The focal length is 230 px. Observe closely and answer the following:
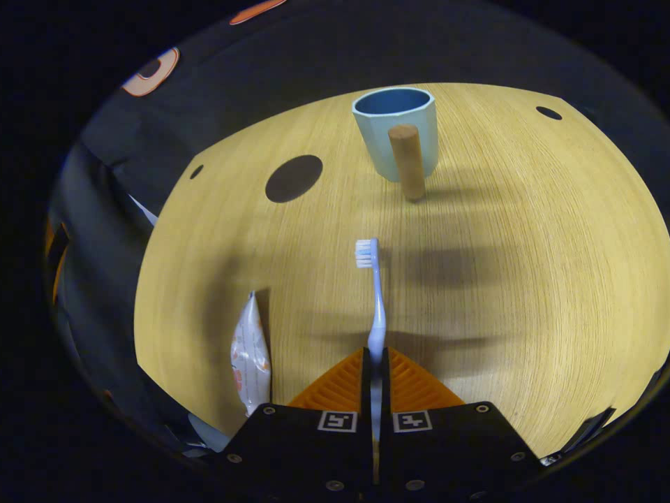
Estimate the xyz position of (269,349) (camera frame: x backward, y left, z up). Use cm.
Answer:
(-22.5, 7.9, -12.3)

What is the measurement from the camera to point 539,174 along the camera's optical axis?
0.558ft

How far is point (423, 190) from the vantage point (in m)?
0.196

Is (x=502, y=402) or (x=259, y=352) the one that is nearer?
(x=502, y=402)

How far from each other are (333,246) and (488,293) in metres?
0.164

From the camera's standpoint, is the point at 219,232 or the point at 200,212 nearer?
the point at 219,232

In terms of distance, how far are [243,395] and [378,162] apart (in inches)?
13.19

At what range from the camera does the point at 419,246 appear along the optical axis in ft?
0.664

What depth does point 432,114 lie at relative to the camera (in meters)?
0.152

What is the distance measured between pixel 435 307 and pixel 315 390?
0.132 meters

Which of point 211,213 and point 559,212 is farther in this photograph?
point 211,213

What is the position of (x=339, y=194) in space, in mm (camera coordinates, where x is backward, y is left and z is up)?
(-267, -4, 78)

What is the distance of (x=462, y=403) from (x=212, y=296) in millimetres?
329

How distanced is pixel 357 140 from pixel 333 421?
0.354 metres

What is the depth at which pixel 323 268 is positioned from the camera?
23.6cm

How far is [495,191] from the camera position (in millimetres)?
189

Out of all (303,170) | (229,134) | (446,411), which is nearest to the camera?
(446,411)

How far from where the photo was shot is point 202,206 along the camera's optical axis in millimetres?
404

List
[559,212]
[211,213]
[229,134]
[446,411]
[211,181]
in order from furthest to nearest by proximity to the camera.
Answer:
1. [229,134]
2. [211,181]
3. [211,213]
4. [559,212]
5. [446,411]

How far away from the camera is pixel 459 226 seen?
19.4cm

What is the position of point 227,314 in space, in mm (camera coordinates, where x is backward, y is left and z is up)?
(-269, 149, -93)

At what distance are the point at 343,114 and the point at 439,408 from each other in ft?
1.518

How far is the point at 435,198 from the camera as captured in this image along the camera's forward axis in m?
0.215
